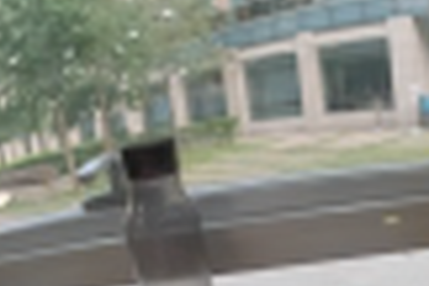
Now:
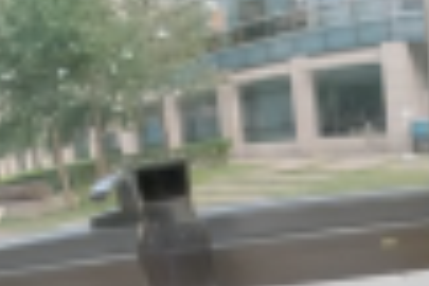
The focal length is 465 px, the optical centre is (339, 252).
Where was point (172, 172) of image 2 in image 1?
[158, 150]
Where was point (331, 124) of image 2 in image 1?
[337, 100]
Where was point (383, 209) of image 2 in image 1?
[388, 186]
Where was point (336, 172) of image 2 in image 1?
[338, 148]
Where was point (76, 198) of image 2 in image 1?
[72, 181]
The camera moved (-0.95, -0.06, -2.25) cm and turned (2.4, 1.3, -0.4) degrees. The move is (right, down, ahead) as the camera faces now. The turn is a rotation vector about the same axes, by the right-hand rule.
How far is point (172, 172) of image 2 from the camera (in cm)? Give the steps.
In image 1: (158, 150)
Lens distortion: too large to triangulate
Depth ≈ 40.0 cm
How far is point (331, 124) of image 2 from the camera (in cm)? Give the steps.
In image 1: (337, 100)
Lens distortion: too large to triangulate
Depth ≈ 57.6 cm
